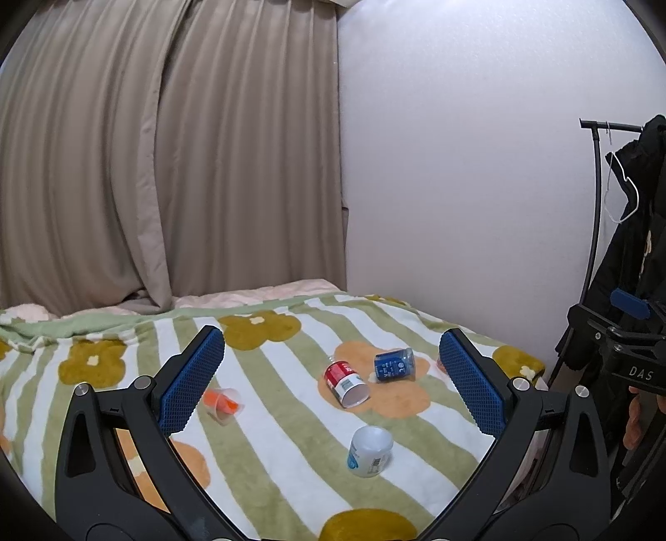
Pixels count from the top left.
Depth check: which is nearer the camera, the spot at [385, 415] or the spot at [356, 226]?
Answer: spot at [385, 415]
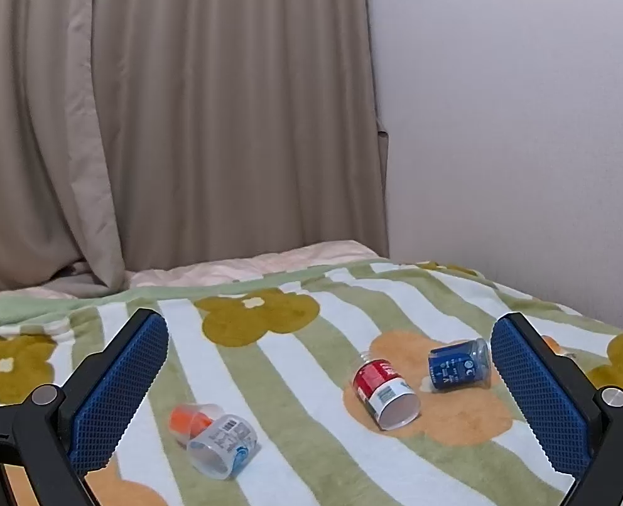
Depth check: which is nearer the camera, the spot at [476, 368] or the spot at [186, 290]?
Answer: spot at [476, 368]
